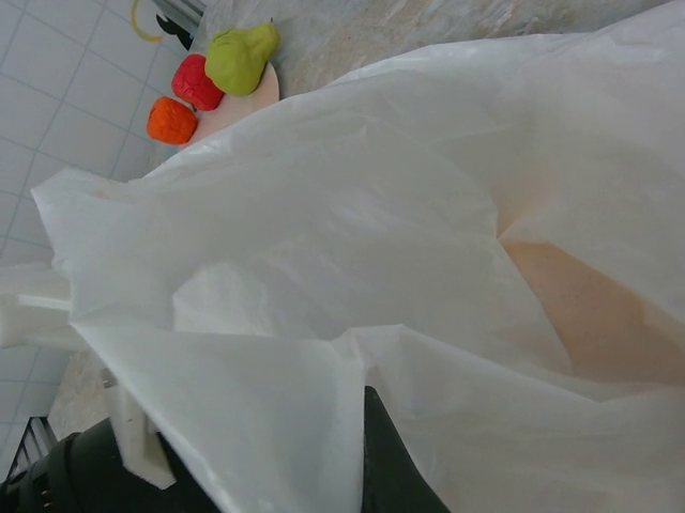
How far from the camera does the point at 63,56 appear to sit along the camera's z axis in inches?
24.42

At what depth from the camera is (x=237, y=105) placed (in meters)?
0.501

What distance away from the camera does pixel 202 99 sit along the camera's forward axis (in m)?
0.511

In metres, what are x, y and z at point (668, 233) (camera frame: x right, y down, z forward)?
(0.143, -0.011, 0.184)

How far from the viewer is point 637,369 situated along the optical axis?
0.586 feet

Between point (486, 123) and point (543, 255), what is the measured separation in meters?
0.093

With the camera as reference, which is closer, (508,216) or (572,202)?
(572,202)

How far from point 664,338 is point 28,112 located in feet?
2.535

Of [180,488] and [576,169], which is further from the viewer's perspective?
[576,169]

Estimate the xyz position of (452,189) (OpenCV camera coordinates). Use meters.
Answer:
(0.066, -0.042, 0.261)

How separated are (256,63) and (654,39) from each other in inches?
14.44

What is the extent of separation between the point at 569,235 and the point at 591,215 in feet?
0.046

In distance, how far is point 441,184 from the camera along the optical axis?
0.860ft

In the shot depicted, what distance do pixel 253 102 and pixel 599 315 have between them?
413mm

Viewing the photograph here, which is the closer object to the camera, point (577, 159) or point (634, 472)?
point (634, 472)

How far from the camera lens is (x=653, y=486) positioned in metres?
0.163

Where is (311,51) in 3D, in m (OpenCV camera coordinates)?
(-0.036, -0.215, 0.435)

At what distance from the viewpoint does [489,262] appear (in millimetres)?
241

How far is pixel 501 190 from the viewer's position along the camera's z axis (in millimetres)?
251

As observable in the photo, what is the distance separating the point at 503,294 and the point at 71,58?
717 millimetres

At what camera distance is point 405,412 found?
0.191 meters

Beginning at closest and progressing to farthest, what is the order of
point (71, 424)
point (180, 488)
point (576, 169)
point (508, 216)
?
1. point (180, 488)
2. point (576, 169)
3. point (508, 216)
4. point (71, 424)

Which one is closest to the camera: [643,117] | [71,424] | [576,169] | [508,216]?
[643,117]
